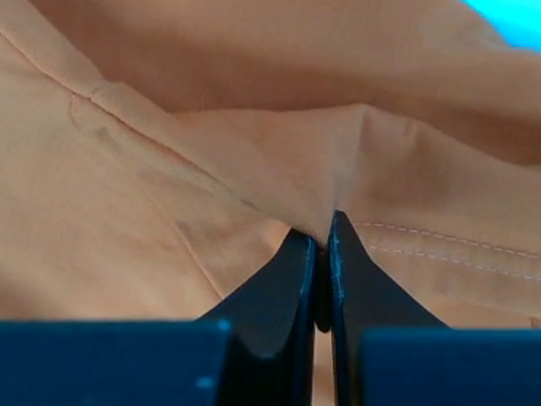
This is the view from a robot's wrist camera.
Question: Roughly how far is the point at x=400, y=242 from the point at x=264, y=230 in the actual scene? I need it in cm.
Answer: Roughly 4.2 cm.

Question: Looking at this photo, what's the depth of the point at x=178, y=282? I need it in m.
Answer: Roughly 0.182 m.

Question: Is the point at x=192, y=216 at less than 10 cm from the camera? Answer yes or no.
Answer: No.

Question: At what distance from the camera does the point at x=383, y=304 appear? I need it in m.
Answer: Roughly 0.086 m.

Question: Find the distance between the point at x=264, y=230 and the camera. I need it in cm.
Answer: Roughly 16.9 cm.

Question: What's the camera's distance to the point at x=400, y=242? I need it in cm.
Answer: Roughly 17.4 cm.

